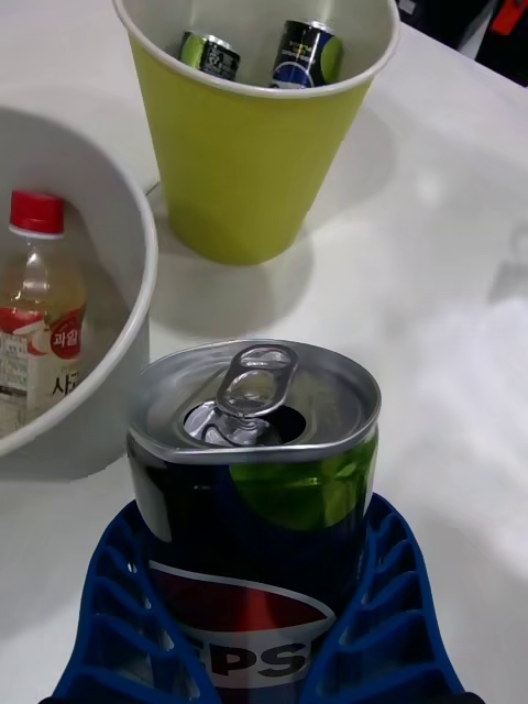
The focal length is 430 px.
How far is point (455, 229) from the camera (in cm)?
54.7
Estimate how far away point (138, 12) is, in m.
0.33
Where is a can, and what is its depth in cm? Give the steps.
Location: (303, 55)
Endpoints: (277, 54), (343, 57)
Span in the image = √((343 − 277)² + (57 − 54)²) = 66 px
Actual span ≈ 6.0 cm
Distance from the camera = focal length × actual span ÷ span in the image = 430 × 6.0 ÷ 66 = 39.1 cm
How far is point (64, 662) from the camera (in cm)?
32.6
